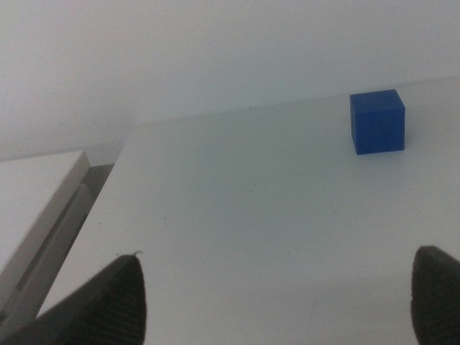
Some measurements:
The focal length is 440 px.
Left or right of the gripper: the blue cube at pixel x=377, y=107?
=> right
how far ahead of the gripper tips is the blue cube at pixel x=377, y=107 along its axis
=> ~33.8 centimetres
